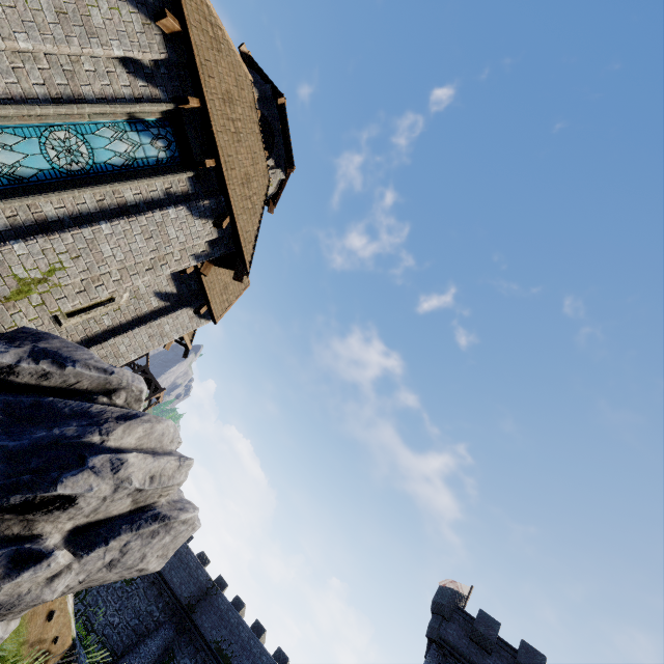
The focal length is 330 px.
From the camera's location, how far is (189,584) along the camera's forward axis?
28.0 m

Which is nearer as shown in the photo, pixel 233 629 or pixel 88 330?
pixel 88 330

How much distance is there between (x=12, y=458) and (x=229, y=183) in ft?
24.0

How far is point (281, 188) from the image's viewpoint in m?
15.4

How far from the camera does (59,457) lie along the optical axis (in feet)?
19.0

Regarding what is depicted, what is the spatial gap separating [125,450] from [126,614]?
2981 cm

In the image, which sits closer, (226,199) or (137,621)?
(226,199)

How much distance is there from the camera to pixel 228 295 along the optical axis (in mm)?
13812

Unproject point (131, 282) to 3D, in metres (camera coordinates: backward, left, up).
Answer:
(-7.86, 4.75, 1.17)

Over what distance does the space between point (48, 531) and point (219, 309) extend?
845 centimetres

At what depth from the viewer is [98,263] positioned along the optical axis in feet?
23.3

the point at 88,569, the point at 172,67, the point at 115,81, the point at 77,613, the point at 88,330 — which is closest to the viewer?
the point at 88,569

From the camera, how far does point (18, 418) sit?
236 inches

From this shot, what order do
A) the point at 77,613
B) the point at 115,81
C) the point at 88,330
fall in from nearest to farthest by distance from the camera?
the point at 115,81 < the point at 88,330 < the point at 77,613

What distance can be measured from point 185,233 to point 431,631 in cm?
2796

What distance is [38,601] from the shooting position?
5715 mm

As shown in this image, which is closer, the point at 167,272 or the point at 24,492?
the point at 24,492

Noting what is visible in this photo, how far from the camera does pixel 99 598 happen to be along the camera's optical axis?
2559cm

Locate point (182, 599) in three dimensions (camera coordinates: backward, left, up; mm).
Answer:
(-27375, 12362, -22028)

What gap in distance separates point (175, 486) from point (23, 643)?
6902mm

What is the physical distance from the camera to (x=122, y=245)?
7.36m

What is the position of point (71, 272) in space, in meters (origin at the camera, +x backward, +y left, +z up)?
(-6.78, 5.33, 1.22)

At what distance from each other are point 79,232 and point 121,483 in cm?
499
